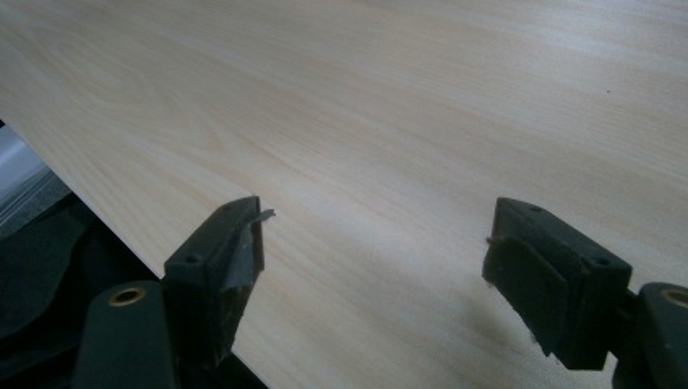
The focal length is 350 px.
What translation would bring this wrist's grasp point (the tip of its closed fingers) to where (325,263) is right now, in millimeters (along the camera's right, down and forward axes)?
(-16, 21, 28)

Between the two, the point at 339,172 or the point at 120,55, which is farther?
the point at 120,55

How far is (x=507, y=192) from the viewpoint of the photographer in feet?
0.456

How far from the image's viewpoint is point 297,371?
0.407 ft

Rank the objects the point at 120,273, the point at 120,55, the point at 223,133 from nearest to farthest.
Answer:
1. the point at 223,133
2. the point at 120,55
3. the point at 120,273

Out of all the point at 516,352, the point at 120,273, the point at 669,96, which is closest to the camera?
the point at 516,352

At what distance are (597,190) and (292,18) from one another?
191 mm

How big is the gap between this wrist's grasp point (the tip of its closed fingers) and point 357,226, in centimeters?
3.4

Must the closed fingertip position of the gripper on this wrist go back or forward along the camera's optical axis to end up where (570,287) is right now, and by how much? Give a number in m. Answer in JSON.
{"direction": "back", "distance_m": 0.049}

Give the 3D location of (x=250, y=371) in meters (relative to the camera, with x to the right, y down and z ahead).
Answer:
(-0.034, 0.065, 0.128)

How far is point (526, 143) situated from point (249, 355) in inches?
5.48

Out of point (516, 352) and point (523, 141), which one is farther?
point (523, 141)

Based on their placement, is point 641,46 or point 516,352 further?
point 641,46

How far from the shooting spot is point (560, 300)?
0.216 ft

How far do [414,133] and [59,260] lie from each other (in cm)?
33.5

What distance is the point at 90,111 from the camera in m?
0.221

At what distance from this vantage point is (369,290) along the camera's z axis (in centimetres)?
13.2

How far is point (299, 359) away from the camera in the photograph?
0.126 m

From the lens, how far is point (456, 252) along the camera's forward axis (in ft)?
0.434

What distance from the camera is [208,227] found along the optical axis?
81 millimetres

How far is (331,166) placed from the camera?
0.533 ft

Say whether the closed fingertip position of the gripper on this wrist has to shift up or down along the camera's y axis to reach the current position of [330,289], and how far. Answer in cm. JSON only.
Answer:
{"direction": "down", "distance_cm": 3.0}

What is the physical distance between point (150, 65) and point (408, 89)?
0.565 ft

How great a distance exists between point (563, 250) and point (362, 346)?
0.261ft

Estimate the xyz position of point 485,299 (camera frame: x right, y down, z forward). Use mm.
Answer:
(50, 37, 122)

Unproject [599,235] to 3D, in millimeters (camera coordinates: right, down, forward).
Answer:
(91, 15, 124)

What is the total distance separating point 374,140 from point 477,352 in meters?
0.096
